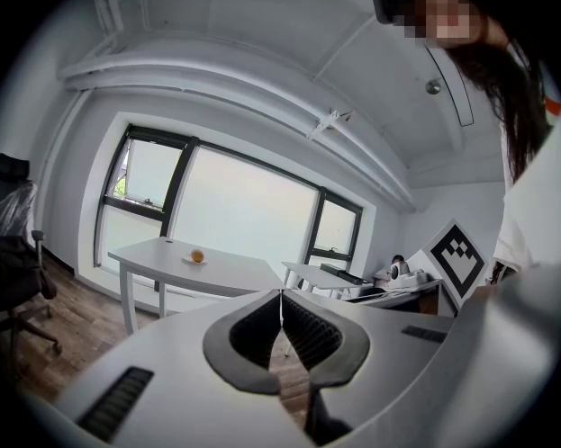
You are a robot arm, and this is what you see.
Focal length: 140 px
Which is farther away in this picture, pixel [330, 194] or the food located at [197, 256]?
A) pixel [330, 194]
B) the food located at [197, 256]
A) pixel [330, 194]
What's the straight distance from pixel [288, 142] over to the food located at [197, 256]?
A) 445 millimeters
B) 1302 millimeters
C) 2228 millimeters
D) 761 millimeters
B) 1302 millimeters
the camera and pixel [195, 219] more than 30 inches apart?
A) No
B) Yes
B) Yes
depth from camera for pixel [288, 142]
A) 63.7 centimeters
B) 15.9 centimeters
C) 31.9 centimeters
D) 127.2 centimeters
D) 127.2 centimeters
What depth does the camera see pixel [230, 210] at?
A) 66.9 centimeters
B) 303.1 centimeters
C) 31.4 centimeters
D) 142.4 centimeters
D) 142.4 centimeters
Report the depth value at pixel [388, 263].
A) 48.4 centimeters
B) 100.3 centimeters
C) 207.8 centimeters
C) 207.8 centimeters
